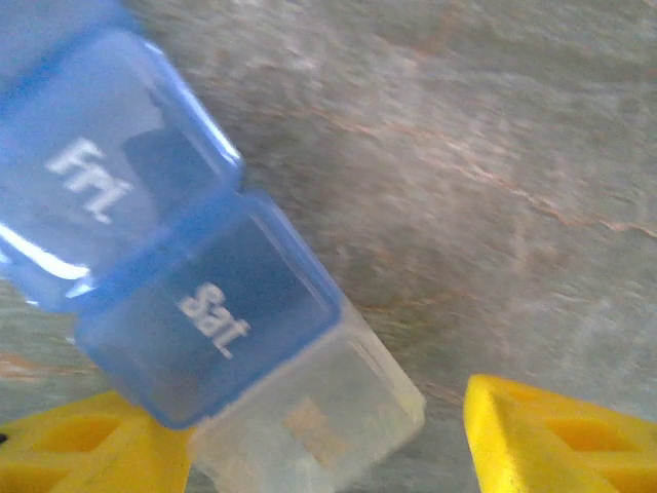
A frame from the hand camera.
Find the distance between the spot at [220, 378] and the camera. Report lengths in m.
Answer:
It's 0.071 meters away.
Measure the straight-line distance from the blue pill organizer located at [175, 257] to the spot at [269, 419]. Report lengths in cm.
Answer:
3.9 centimeters or so.
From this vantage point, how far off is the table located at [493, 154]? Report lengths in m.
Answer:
Its depth is about 0.090 meters.
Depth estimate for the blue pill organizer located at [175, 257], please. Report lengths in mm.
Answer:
Roughly 64 millimeters.
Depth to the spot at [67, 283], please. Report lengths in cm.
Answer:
It's roughly 6.2 centimeters from the lens.
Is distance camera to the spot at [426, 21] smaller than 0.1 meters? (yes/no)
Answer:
Yes.
